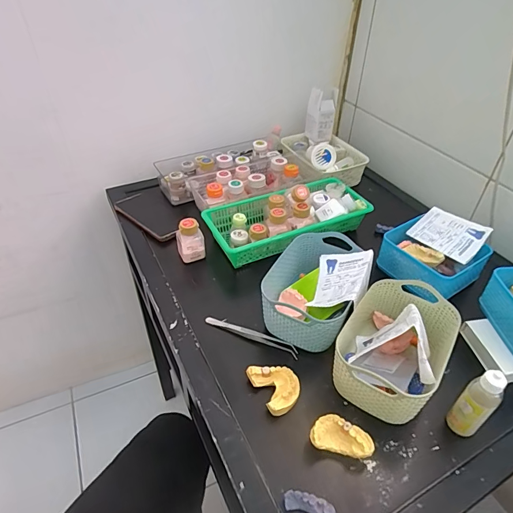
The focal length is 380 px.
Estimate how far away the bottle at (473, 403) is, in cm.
41.8
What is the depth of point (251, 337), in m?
0.54
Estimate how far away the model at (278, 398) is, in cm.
48.0
